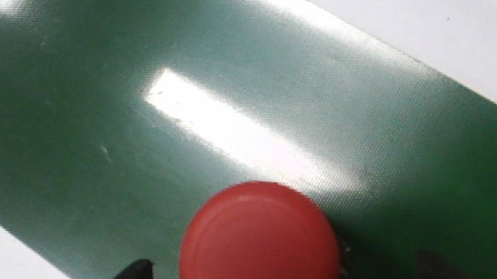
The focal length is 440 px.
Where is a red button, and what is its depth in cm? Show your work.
Location: (261, 260)
Edge pixels: (179, 266), (339, 266)
Apparent size = 339 - 179 = 160 px
Real size: about 3.8 cm
Distance from the camera = focal length * real size / apparent size = 440 * 3.8 / 160 = 10.4 cm
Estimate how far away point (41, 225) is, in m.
0.19
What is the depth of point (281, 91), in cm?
18.0
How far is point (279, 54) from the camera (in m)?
0.18
